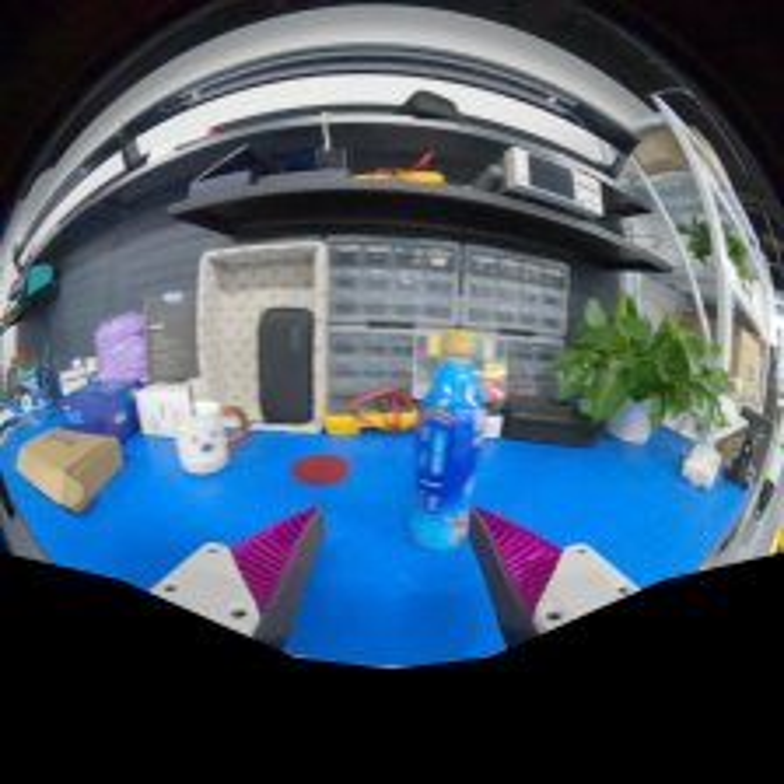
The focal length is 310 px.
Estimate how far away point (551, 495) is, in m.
0.386
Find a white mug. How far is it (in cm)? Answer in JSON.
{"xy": [201, 442], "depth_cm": 36.5}
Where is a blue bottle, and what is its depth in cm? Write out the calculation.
Location: (449, 435)
Edges: (417, 435), (480, 443)
Span in the image = sqrt((480 - 417)^2 + (443 - 435)^2) = 64 px
Real span: about 5.4 cm
Depth = focal length * real span / span in the image = 310 * 5.4 / 64 = 26.2 cm
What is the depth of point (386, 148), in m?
0.559
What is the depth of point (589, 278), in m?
0.760
